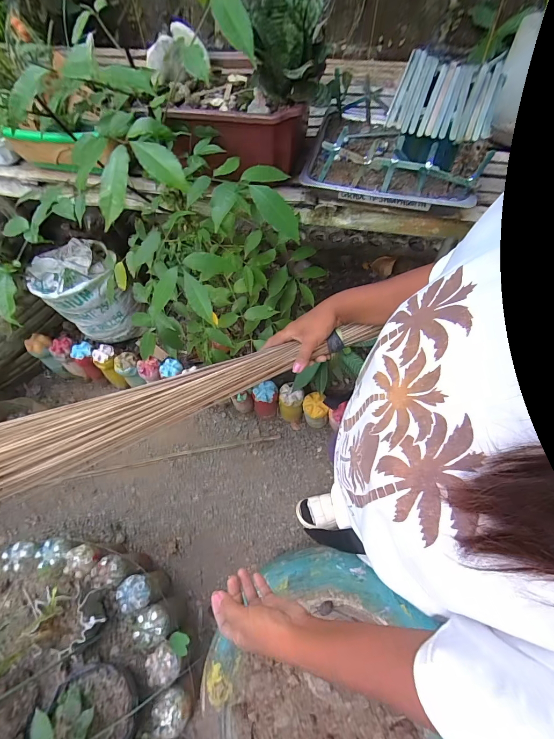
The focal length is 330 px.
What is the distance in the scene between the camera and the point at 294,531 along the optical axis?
109.9 centimetres

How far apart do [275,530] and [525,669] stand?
1002mm

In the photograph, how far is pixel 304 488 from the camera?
115.8 cm

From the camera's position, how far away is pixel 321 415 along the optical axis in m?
1.10

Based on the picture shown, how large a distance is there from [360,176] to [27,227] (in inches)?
21.58

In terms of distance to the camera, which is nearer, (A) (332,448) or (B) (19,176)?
(B) (19,176)

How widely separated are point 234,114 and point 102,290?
77.5 cm

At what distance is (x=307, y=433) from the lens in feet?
4.07

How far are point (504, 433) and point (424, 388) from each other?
2.76 inches

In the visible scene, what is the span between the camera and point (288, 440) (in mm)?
1241

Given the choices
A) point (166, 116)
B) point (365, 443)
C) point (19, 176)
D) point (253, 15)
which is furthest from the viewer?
point (19, 176)

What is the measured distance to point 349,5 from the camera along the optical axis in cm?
108.4

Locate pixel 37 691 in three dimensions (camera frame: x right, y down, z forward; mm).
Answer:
(-572, 768, 781)

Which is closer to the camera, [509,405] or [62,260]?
[509,405]

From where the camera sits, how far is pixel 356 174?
2.045ft

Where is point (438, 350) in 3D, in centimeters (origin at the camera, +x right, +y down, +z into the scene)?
(12.2, -1.4, 24.7)

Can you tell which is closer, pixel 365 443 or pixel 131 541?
pixel 365 443

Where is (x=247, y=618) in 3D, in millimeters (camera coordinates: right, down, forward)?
(-32, 271, 356)

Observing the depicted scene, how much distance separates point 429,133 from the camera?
1.772 feet

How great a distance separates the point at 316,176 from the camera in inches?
24.66

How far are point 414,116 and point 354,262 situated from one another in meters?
0.97

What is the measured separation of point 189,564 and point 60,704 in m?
0.42

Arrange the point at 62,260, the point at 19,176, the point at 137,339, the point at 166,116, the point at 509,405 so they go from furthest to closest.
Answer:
the point at 137,339
the point at 62,260
the point at 19,176
the point at 166,116
the point at 509,405
